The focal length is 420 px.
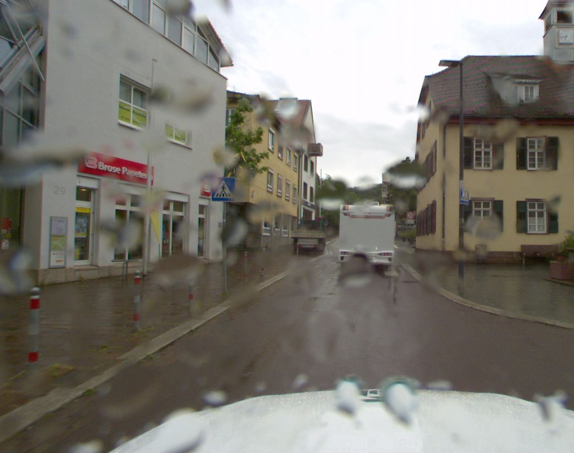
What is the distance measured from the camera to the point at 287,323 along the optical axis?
7164 mm

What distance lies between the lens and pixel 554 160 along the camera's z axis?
59.2ft

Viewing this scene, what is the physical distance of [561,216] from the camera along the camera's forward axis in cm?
1796

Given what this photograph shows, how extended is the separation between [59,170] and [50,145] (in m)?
0.68

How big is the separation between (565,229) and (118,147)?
18943 millimetres

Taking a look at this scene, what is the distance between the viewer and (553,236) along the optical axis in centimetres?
1764

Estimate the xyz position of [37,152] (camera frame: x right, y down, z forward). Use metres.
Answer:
(-6.33, -1.91, 12.71)

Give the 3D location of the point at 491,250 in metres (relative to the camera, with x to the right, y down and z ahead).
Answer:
(9.87, 1.16, 18.56)

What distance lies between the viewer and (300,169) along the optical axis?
45.5 metres

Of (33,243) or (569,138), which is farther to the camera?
(569,138)

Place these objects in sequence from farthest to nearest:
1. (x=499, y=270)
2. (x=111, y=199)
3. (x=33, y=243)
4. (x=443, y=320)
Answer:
(x=499, y=270) > (x=111, y=199) > (x=33, y=243) > (x=443, y=320)

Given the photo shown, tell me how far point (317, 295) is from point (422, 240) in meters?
17.9

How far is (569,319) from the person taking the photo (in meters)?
6.04

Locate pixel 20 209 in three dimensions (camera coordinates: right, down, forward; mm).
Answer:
(-6784, -422, 12810)

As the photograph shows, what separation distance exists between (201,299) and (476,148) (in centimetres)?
1577

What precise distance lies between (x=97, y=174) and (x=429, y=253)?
15.7 m

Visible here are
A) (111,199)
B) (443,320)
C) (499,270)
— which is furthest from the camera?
(499,270)

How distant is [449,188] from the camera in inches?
757

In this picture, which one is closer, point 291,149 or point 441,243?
point 441,243

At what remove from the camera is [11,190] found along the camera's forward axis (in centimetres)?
1316

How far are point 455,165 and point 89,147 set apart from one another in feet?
48.7

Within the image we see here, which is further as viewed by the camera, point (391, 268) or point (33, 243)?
point (391, 268)

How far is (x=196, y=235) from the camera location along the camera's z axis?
18.4m
